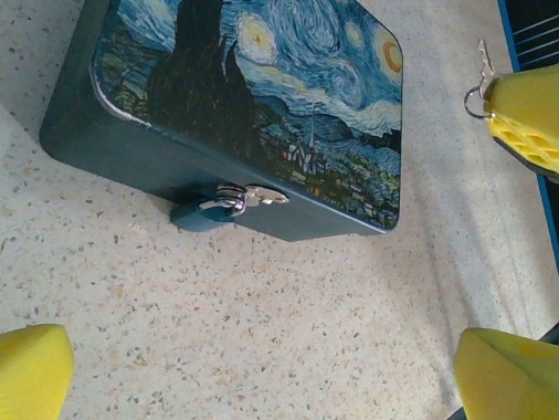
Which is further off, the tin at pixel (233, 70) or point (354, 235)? Point (354, 235).
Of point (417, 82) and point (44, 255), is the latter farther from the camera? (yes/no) No.
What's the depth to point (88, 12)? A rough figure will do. 0.18m.
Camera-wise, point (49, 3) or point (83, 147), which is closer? Point (83, 147).
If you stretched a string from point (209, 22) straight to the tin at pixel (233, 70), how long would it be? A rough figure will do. 0.02m.
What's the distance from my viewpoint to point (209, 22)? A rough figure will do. 0.17m.
